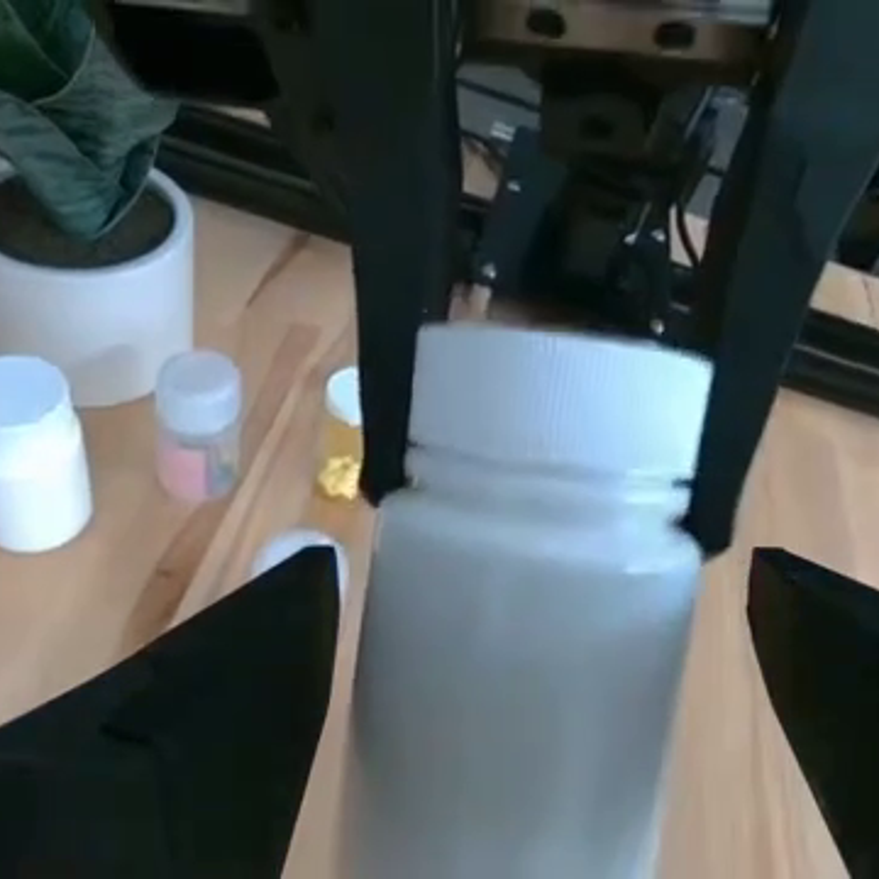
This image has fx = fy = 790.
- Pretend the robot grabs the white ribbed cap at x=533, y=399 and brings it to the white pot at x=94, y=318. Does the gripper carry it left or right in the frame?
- left
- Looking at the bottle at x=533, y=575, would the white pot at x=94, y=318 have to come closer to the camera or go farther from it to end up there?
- closer
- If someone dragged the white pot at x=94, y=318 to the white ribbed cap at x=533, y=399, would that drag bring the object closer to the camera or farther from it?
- closer
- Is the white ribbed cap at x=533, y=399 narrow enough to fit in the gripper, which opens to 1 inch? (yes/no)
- yes
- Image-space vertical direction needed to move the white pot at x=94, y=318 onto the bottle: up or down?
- down
